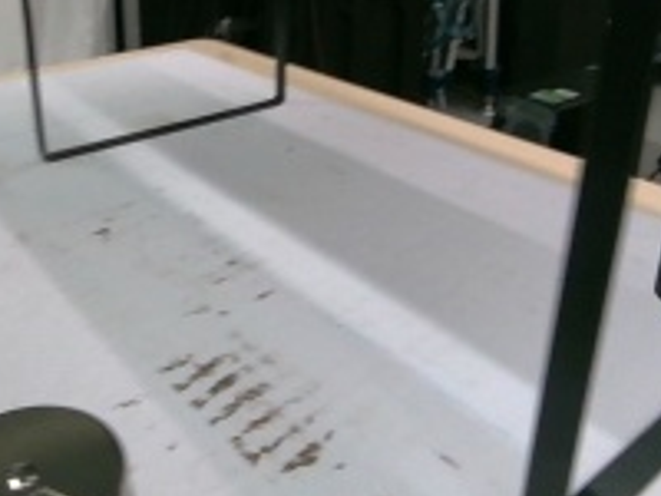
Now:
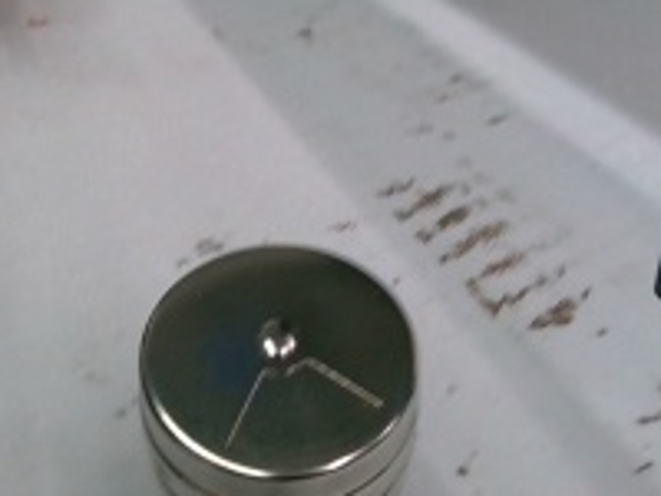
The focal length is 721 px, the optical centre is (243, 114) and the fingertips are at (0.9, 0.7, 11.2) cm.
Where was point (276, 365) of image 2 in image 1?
out of view
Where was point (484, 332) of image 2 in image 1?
[244, 480]
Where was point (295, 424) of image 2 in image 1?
out of view
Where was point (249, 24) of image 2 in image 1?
[52, 227]
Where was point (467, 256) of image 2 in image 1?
[234, 416]
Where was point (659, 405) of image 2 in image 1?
out of view
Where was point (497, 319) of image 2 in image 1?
[256, 467]
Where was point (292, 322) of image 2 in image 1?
[36, 463]
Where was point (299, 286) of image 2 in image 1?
[43, 434]
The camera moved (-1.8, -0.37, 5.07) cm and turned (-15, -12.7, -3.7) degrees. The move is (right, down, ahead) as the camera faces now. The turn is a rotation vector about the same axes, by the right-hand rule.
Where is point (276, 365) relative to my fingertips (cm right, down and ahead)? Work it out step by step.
In image 1: out of view, so can't triangulate
Estimated depth: about 10.0 cm
Right of the camera = (x - centre x) * depth / focal length = (276 - 243) * 10.0 / 721 = 0.5 cm
Down from the camera = (y - centre y) * depth / focal length = (365 - 114) * 10.0 / 721 = 3.5 cm
From the fingertips = (right, down, depth) - fingertips = (0.5, 3.5, 10.0) - (0.9, 0.7, 11.2) = (-0.4, 2.8, -1.2) cm
If I closed now, would that point be between the fingertips? no
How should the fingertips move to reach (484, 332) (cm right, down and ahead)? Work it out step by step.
In image 1: (244, 480)
Lens distortion: small
With the camera's turn undone = (244, 480) rotated by (15, 12.7, 3.7) degrees = (383, 275)
Disparity in x = 383 - 484 = -101 px
Pixels from centre = 383 - 243 = 140 px
Depth = (focal length * move right - pixels from centre * move ahead) / disparity = (721 * (-1.8) - 140 * 5.07) / (-101) = (-1297.8 - 709.8) / (-101) = -2007.6 / (-101) = 19.9 cm
Right of the camera = (x - centre x) * depth / focal length = (484 - 243) * 19.9 / 721 = 6.7 cm
Down from the camera = (y - centre y) * depth / focal length = (332 - 114) * 19.9 / 721 = 6.0 cm
From the fingertips = (right, down, depth) - fingertips = (6.7, 6.0, 19.9) - (0.9, 0.7, 11.2) = (5.8, 5.3, 8.7) cm
If I closed now, would that point be between the fingertips? no
